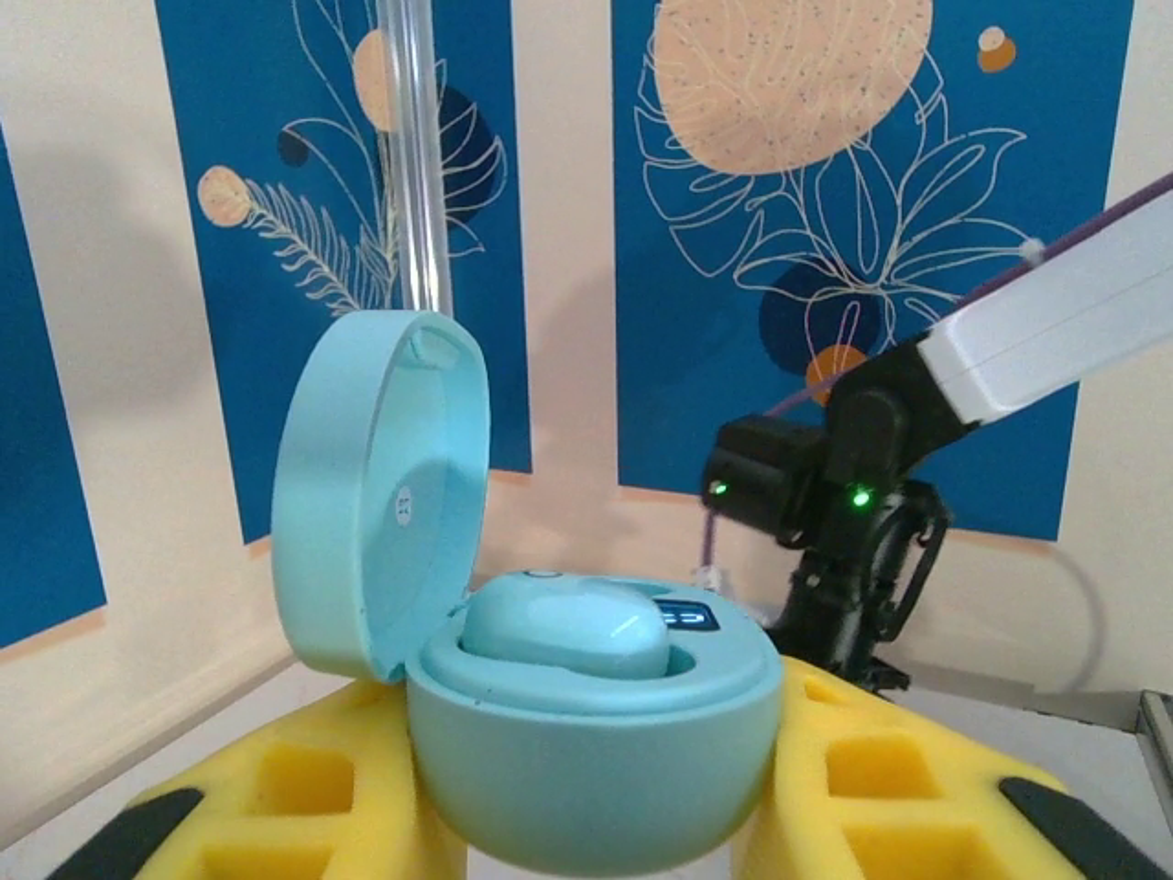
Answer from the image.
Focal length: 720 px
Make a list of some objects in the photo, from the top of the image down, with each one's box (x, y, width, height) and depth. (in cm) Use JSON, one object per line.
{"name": "blue floral poster", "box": [612, 0, 521, 539], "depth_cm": 64.7}
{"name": "blue floral poster", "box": [156, 0, 376, 543], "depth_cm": 66.4}
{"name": "blue floral poster", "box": [0, 134, 106, 515], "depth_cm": 51.8}

